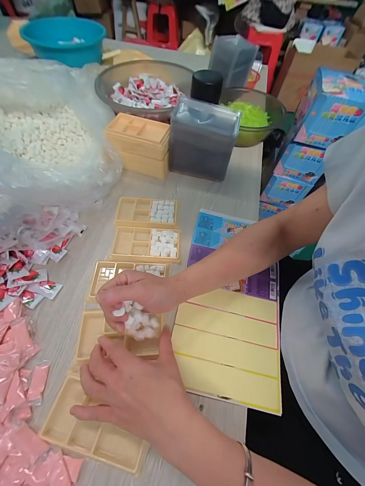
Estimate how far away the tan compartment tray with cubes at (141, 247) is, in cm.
42.4
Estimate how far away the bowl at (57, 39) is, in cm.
81.9
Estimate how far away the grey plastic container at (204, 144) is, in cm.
50.2
